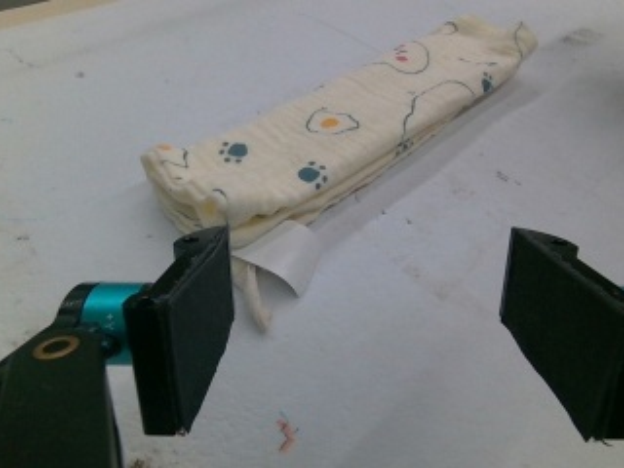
Q1. Range to pixel (92, 143)? Reply in plain English.
A1. The z-distance from the camera to pixel (92, 143) is 0.249 m.

Q2. From the camera, how far is the cloth at (344, 137)? Reply in plain English.
A2. From the look of it, the cloth at (344, 137) is 0.225 m from the camera.

Q3. How far back from the lens is the white label at (279, 258)? Reply in plain English.
A3. The white label at (279, 258) sits 0.188 m from the camera.

Q4. does pixel (262, 94) sit closer to the lens than pixel (324, 389) does
Write 1 for yes and 0 for no.
A4. 0

Q5. which is deeper pixel (589, 123) or pixel (151, 248)
Reply in plain English.
A5. Checking pixel (589, 123) against pixel (151, 248), the farther from the camera turns out to be pixel (589, 123).

Q6. From the camera, how far is pixel (324, 55)? Reply in plain English.
A6. The camera is separated from pixel (324, 55) by 0.333 m.

Q7. What's the range from the camera to pixel (394, 174)? Reply in plain English.
A7. Pixel (394, 174) appears at a camera distance of 0.247 m.

